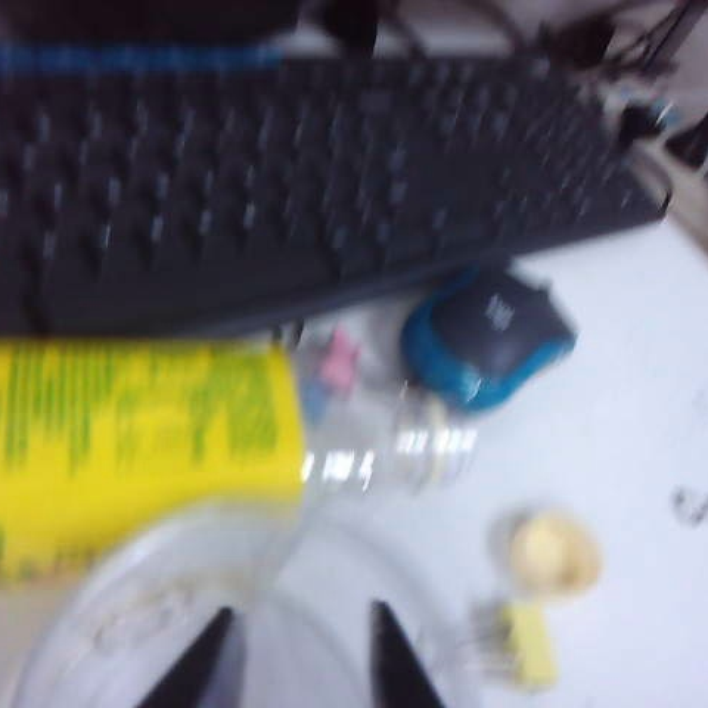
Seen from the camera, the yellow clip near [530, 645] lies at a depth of 22 centimeters.
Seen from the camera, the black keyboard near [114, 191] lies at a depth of 25 centimeters.
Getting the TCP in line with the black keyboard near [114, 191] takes 9 centimeters left and 1 centimeter up.
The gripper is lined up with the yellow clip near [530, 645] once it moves 6 centimeters right and 11 centimeters down.
